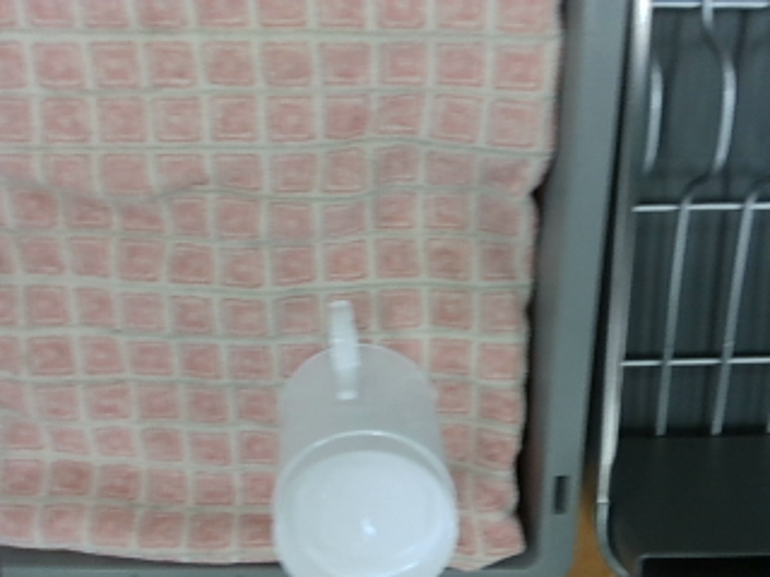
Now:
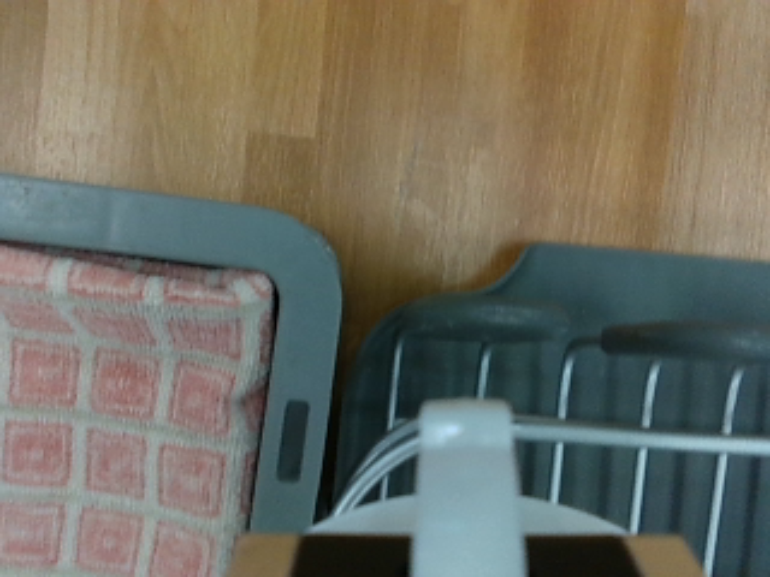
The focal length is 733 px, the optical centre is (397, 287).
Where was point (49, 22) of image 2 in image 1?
out of view
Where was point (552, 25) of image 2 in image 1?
out of view
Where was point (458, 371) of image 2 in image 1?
out of view
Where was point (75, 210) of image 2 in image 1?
out of view
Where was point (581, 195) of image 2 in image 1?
out of view
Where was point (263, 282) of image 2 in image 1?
out of view
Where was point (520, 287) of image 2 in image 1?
out of view
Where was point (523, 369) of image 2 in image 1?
out of view
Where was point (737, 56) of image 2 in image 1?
out of view
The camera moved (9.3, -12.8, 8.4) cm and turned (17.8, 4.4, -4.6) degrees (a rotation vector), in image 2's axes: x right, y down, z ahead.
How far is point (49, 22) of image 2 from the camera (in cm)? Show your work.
Same point in image 1: out of view, so can't triangulate
Depth ≈ 29.1 cm
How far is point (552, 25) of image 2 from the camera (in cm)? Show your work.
Same point in image 1: out of view, so can't triangulate
Depth ≈ 30.5 cm
